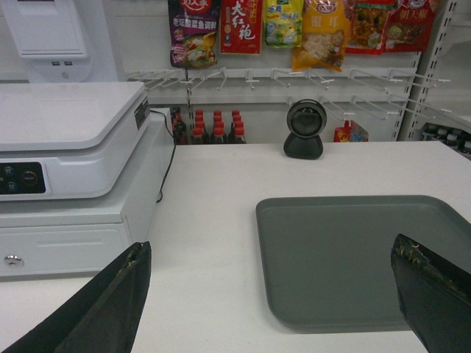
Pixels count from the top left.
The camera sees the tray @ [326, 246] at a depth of 44.8 centimeters.
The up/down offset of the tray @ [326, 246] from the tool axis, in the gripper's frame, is 24.0 centimeters down.
